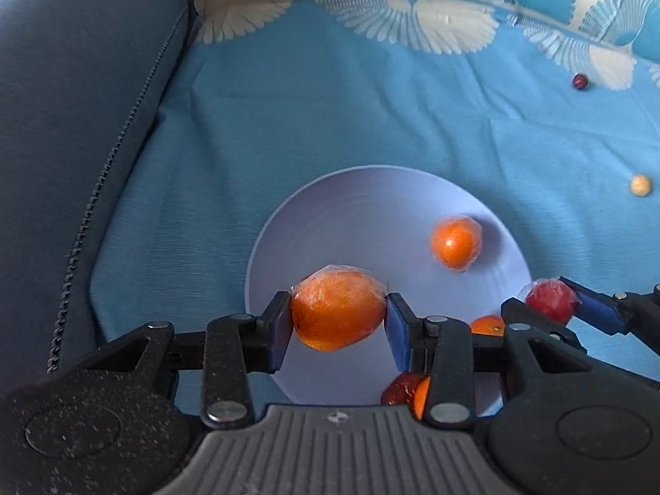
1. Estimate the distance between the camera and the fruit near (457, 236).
About 25.2cm
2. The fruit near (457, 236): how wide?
About 3.7cm
